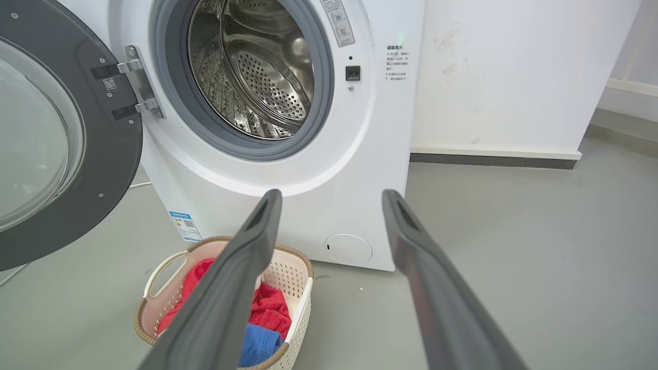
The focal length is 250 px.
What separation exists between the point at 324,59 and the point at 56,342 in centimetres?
85.8

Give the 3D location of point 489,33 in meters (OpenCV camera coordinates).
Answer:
(0.510, -0.466, 0.778)

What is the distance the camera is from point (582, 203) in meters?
0.789

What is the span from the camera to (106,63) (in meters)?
0.425

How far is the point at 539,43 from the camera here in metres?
0.758

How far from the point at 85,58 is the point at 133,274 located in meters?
0.575

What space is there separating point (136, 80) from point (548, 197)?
119.1 centimetres

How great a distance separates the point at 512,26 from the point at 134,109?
1033mm

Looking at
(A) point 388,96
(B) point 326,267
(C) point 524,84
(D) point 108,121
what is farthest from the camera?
(C) point 524,84

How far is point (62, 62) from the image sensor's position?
0.378 m

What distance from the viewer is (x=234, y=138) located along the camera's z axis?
551mm

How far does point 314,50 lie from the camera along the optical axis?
0.386 metres

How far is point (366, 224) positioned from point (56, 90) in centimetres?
58.6

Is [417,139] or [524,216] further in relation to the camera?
[417,139]

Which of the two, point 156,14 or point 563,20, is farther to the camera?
point 563,20

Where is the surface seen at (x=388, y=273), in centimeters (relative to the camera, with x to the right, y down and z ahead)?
(15.5, 23.3, 64.3)

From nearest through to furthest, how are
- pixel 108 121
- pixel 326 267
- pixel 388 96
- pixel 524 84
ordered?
pixel 388 96 → pixel 108 121 → pixel 326 267 → pixel 524 84

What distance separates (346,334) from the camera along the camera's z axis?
530 mm

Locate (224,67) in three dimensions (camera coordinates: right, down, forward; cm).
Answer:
(-31.2, -34.7, 76.4)

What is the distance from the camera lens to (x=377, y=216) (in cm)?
52.1

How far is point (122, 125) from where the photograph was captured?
0.468 meters

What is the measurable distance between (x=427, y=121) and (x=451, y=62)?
216 millimetres

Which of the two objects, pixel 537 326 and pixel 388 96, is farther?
pixel 537 326
